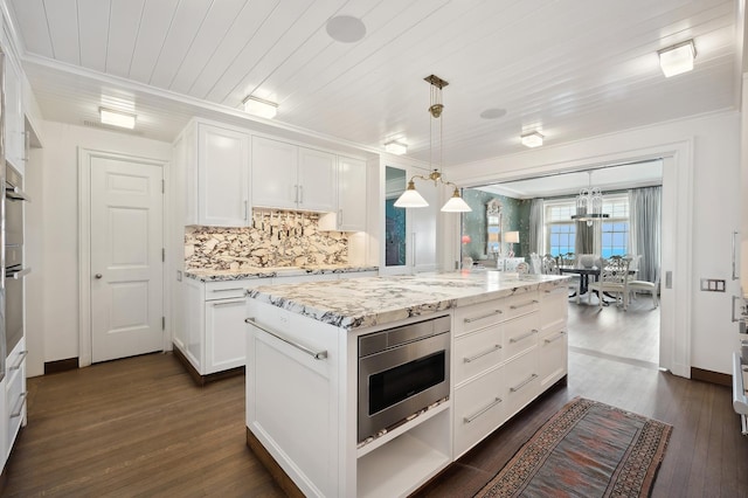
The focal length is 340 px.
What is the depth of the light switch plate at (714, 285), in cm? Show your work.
Endpoints: (700, 285), (726, 286)
Real span ≈ 23.5 cm
Span in the image = √((726 − 700)² + (286 − 285)²) = 26 px
Depth = focal length × real span ÷ span in the image = 340 × 23.5 ÷ 26 = 307.3 cm
